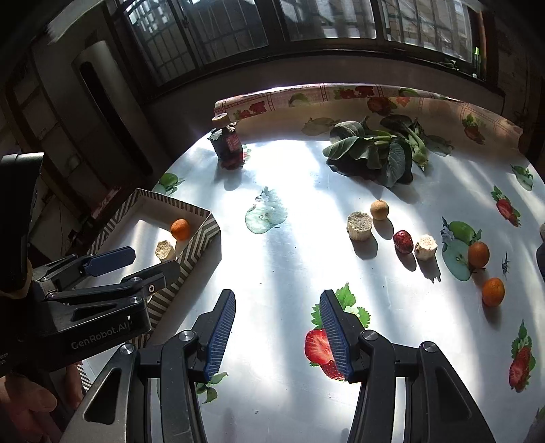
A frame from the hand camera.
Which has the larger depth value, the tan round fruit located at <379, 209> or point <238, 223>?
Point <238, 223> lies farther out.

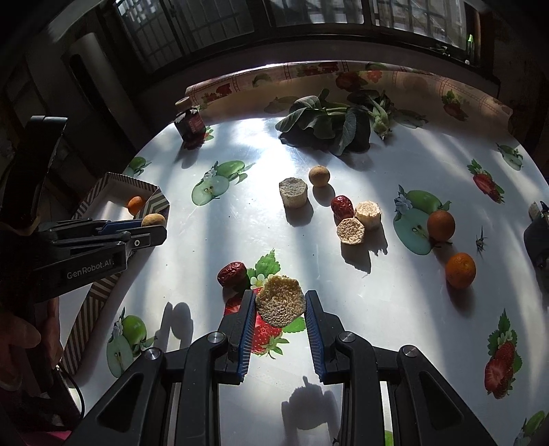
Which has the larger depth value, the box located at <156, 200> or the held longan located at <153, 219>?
The box lies farther out.

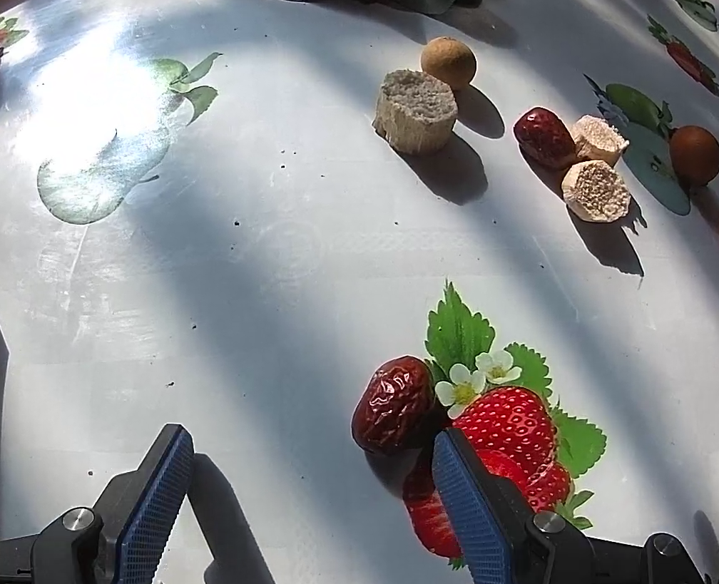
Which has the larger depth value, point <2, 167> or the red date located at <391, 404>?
Point <2, 167> lies farther out.

